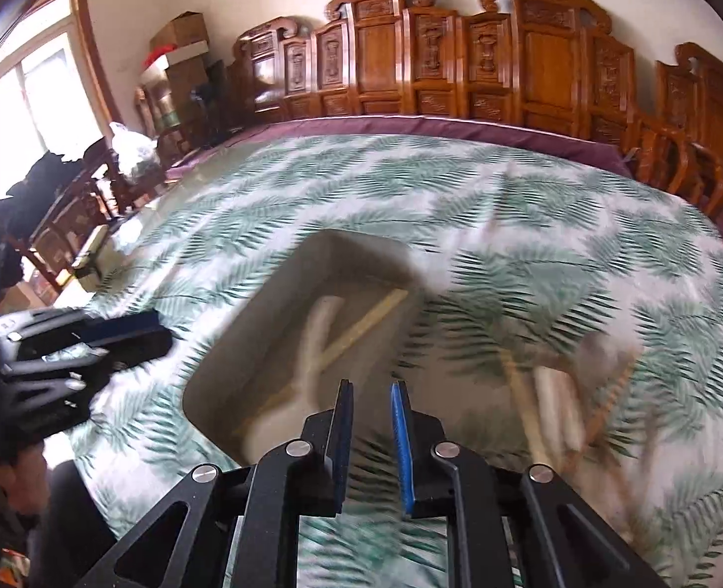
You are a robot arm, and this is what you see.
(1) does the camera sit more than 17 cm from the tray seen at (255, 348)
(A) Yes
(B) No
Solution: (A) Yes
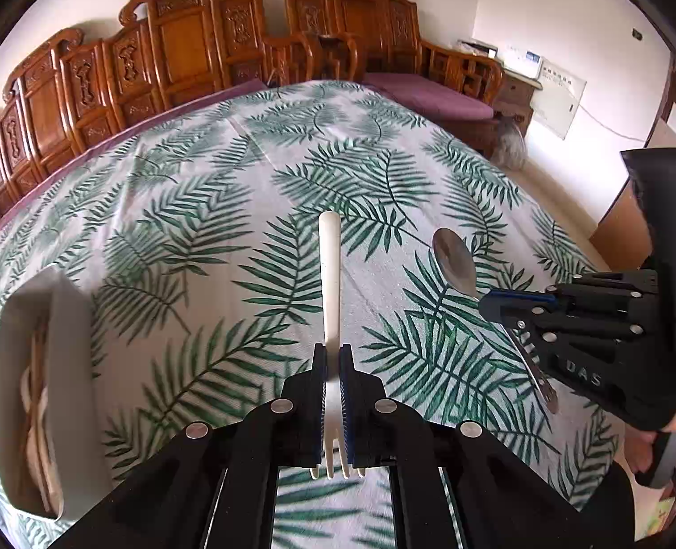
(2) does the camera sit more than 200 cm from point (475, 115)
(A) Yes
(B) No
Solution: (B) No
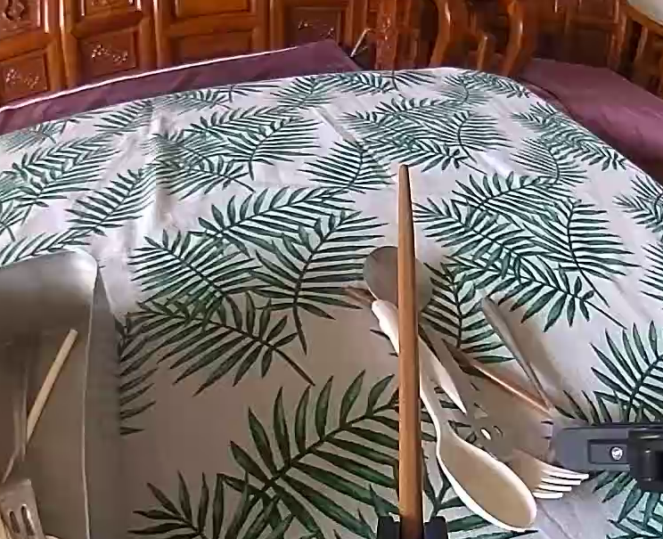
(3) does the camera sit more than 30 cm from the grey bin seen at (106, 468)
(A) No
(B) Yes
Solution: (A) No
